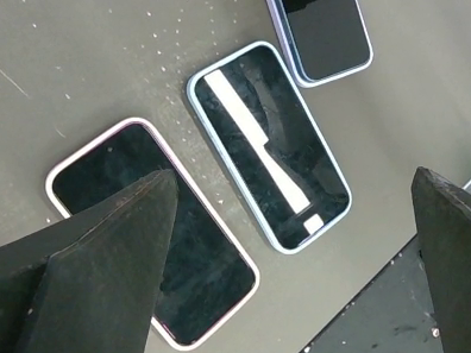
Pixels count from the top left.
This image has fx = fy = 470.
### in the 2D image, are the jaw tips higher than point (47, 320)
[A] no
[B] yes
[B] yes

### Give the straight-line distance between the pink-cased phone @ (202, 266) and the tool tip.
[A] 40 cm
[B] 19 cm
[B] 19 cm

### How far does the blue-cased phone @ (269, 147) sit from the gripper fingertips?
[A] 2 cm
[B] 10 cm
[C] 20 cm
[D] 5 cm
[C] 20 cm

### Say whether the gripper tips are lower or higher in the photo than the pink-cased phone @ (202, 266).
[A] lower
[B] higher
[B] higher

